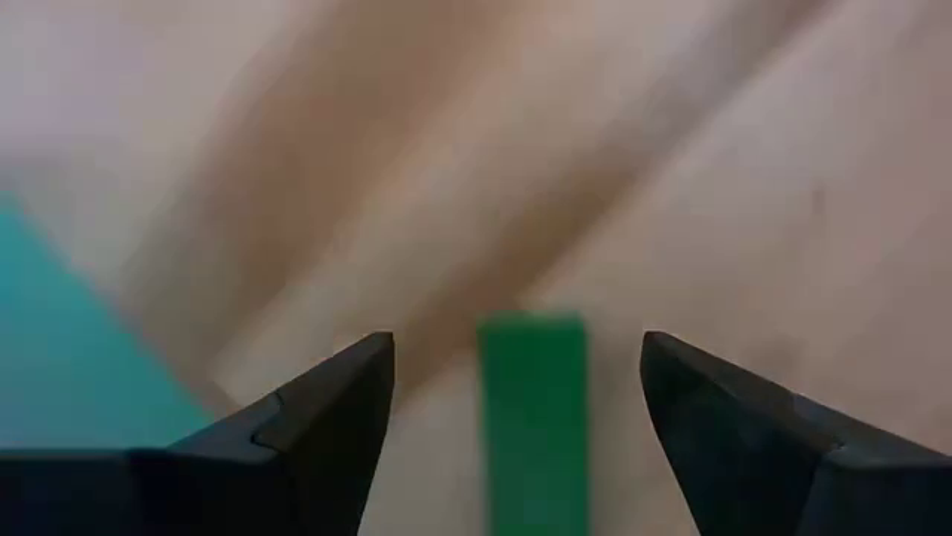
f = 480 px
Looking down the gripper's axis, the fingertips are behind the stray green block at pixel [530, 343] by 17mm.
